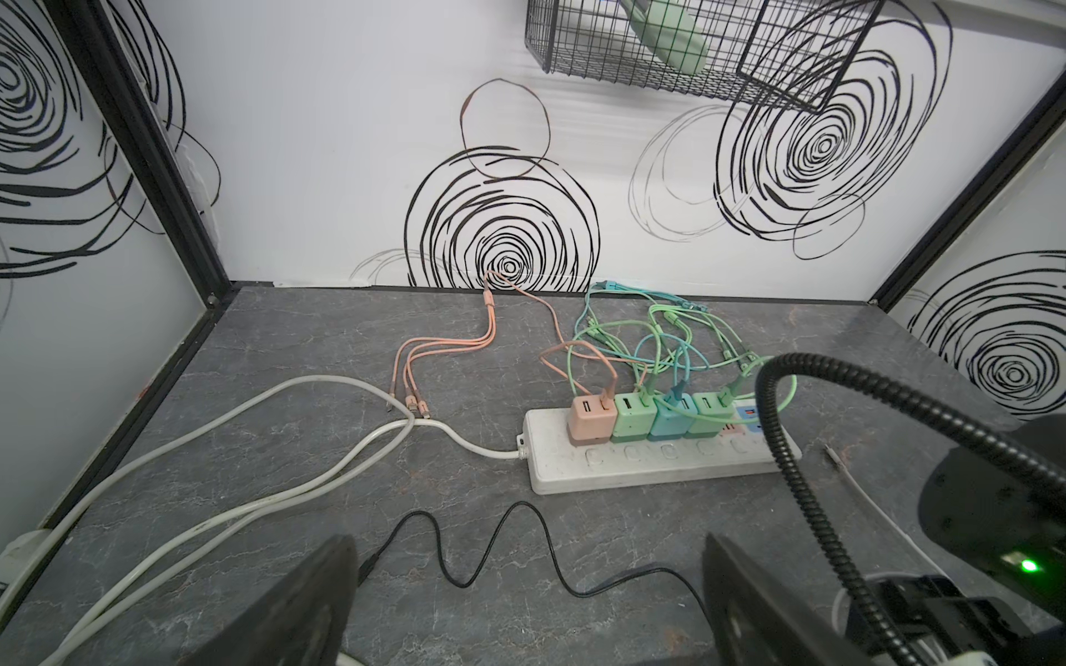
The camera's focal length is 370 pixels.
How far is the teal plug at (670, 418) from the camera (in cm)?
36.2
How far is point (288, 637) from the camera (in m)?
0.070
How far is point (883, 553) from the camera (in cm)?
37.1
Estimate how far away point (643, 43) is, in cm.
38.6
